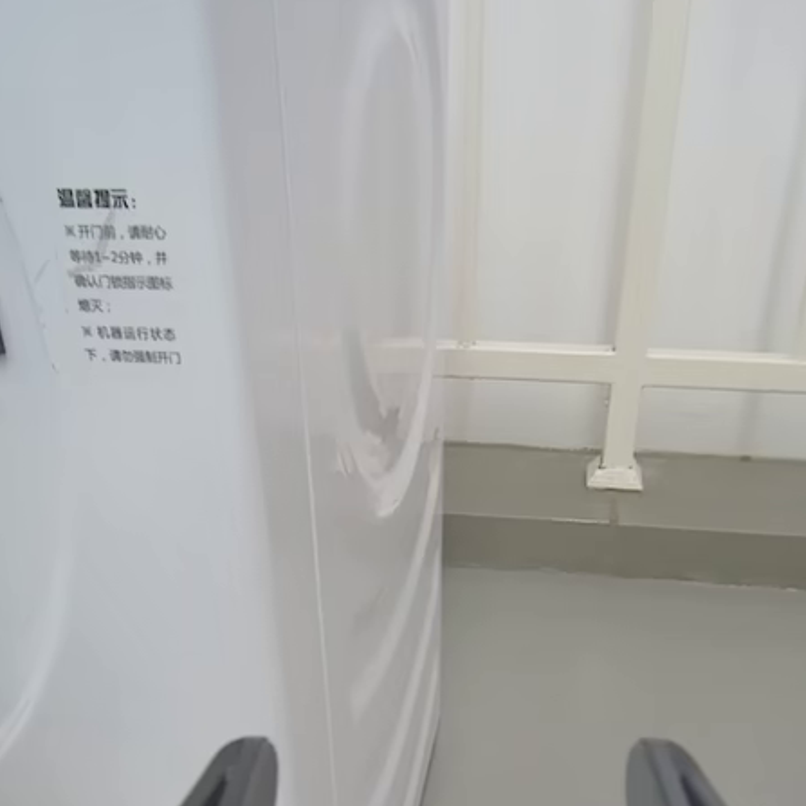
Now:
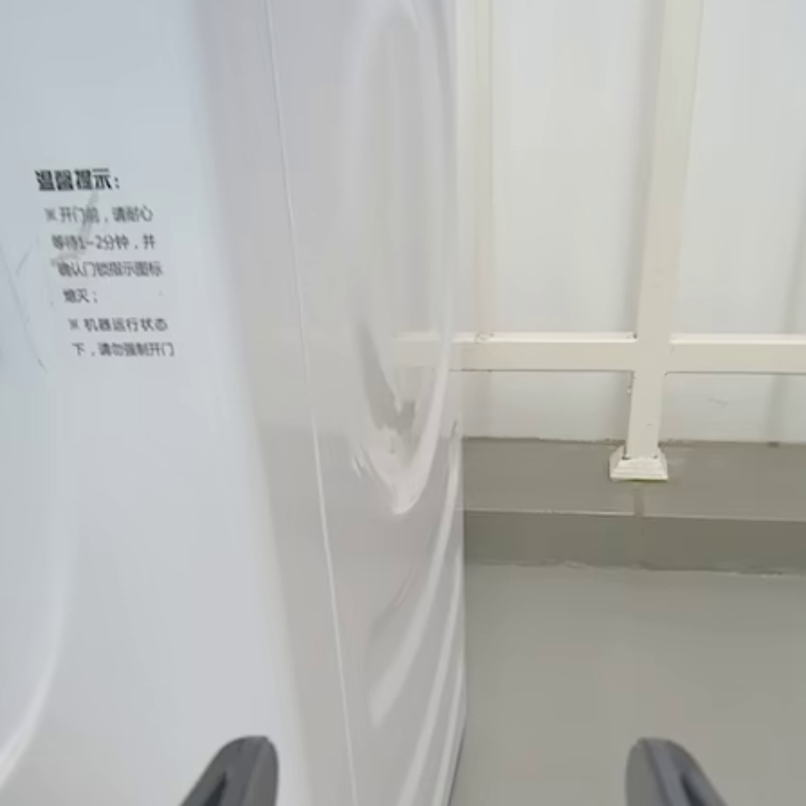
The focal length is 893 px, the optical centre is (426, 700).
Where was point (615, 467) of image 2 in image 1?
[592, 476]
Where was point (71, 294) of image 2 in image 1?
[85, 304]
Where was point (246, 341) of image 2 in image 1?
[248, 353]
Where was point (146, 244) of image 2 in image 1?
[159, 260]
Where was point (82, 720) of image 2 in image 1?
[77, 704]
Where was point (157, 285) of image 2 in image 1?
[167, 298]
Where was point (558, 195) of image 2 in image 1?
[542, 209]
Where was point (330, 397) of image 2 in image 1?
[322, 405]
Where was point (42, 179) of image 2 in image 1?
[63, 197]
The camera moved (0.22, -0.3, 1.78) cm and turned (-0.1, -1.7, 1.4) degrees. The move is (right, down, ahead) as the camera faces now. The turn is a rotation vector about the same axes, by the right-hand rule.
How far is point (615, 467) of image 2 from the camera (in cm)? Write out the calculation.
In image 1: (592, 476)
Lens distortion: small
Without the rotation = (592, 476) rotated by (0.1, 1.7, -1.4) degrees = (614, 469)
Parallax in y = 469 - 467 = 2 px, too small to triangulate
Depth ≈ 104.4 cm
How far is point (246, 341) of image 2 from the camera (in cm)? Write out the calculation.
In image 1: (248, 353)
Lens distortion: small
Without the rotation = (248, 353) rotated by (0.1, 1.7, -1.4) degrees = (267, 357)
Parallax in x = 267 - 246 = 21 px
Pixels from centre = 267 - 426 = -159 px
Depth = (focal length * move right - pixels from centre * move ahead) / parallax = (893 * 0.22 - (-159) * 1.78) / 21 = (196.46 - (-283.02)) / 21 = 479.48 / 21 = 22.8 cm
